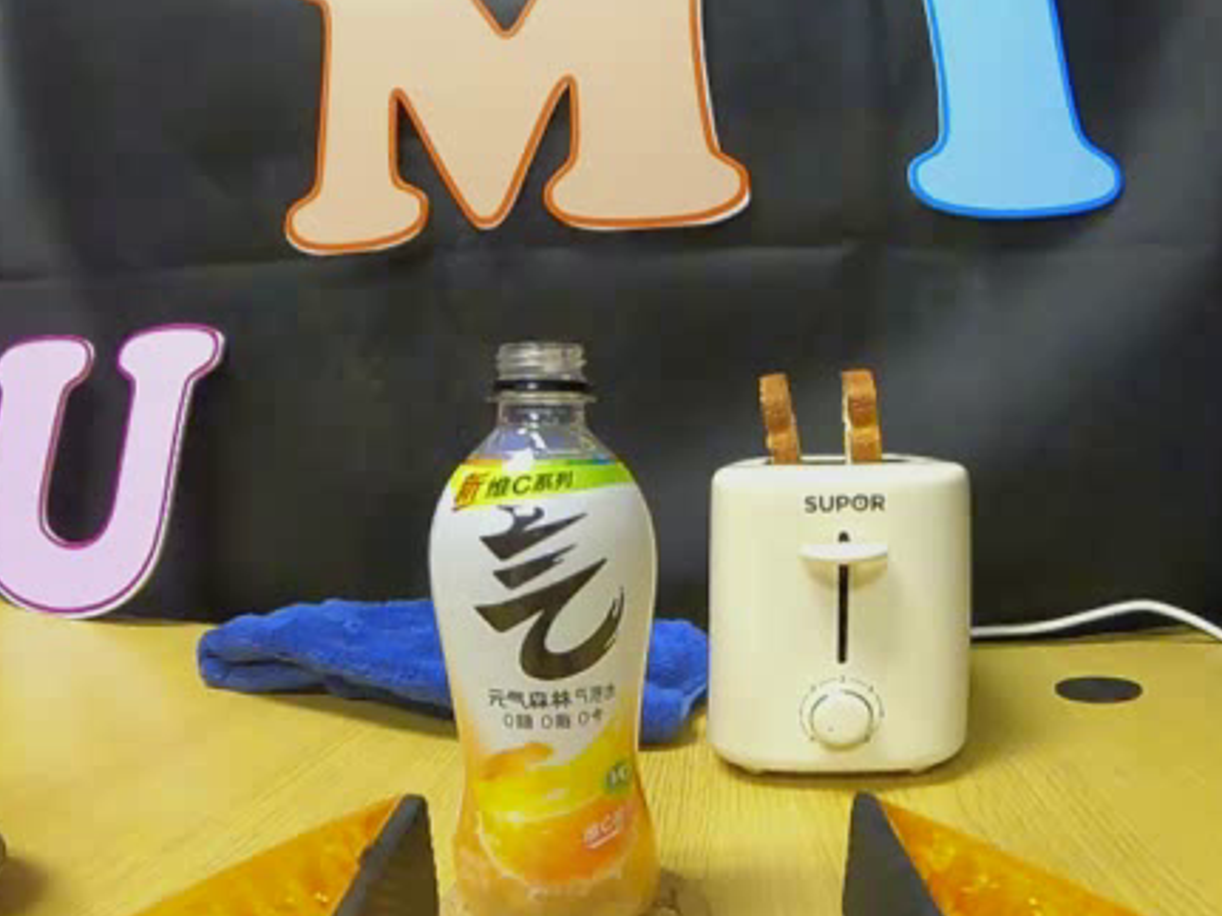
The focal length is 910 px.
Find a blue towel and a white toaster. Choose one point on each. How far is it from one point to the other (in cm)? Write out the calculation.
Blue towel: pixel (327, 648), depth ≈ 53.5 cm
White toaster: pixel (843, 540), depth ≈ 40.9 cm
Gap in the image plane ≈ 31.2 cm
Depth gap = 53.5 - 40.9 = 12.6 cm
Straight-line distance = √(gap in the image plane² + depth gap²) = √(31.2² + 12.6²) = 33.6 cm
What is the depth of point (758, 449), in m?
0.76
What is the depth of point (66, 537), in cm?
80.7
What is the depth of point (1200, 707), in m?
0.46
